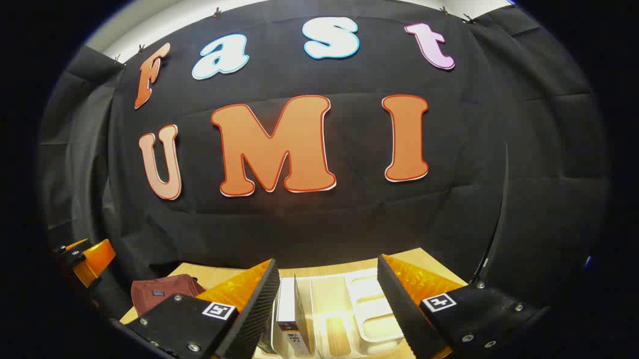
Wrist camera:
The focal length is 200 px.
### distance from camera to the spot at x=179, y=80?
17.9 inches

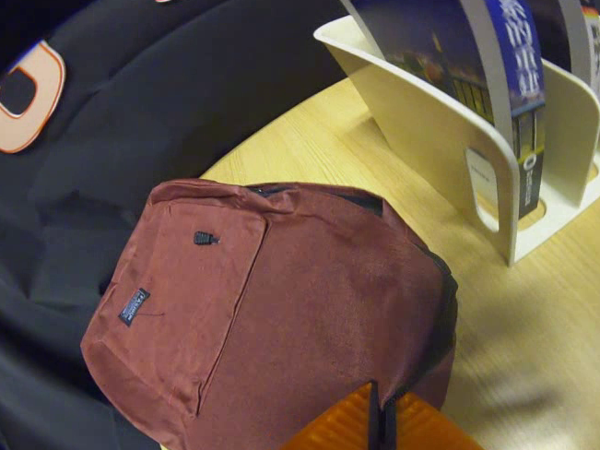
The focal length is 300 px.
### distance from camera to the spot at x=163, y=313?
11.1 inches

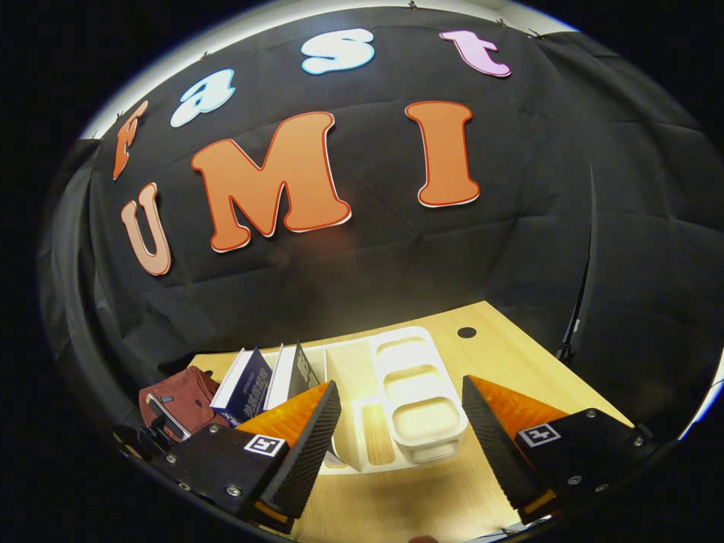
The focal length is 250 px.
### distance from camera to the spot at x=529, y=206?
21.2 inches

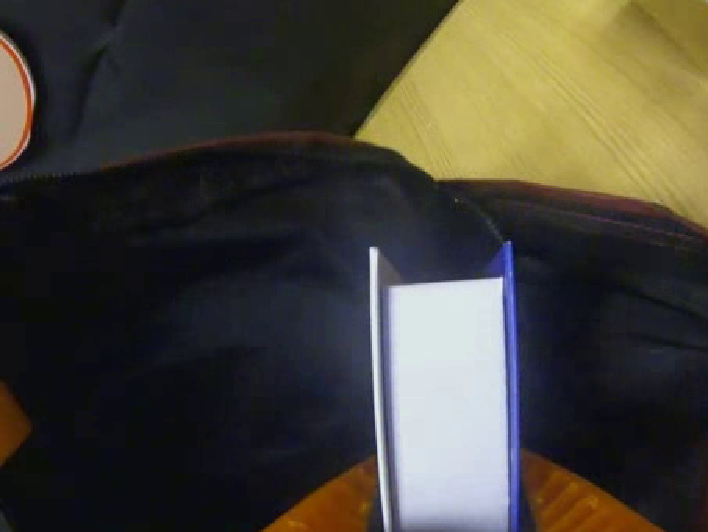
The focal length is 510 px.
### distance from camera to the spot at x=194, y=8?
14.6 inches

